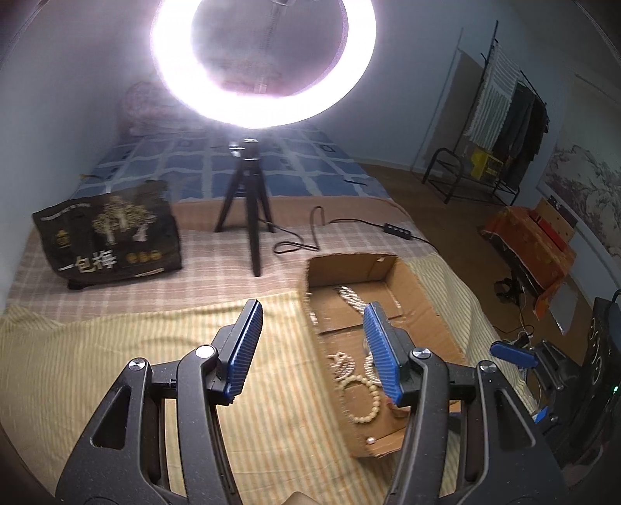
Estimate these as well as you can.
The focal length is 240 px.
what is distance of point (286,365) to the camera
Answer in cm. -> Maybe 26.6cm.
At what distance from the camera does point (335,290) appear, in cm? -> Somewhere near 36.4cm.
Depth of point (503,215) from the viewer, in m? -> It's 1.237m away.
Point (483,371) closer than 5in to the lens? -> Yes
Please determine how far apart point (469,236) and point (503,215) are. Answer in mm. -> About 307mm apart.
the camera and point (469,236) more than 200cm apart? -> No
